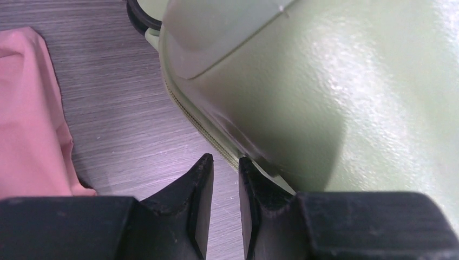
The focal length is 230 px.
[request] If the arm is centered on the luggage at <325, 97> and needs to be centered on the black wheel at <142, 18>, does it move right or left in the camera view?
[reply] left
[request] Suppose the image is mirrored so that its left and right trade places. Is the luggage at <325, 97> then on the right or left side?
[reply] left
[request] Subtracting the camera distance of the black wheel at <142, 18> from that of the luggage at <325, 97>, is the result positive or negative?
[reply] negative
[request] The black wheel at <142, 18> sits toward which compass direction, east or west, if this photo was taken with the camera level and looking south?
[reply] east
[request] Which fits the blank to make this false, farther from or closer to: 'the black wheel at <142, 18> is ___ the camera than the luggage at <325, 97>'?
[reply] closer to
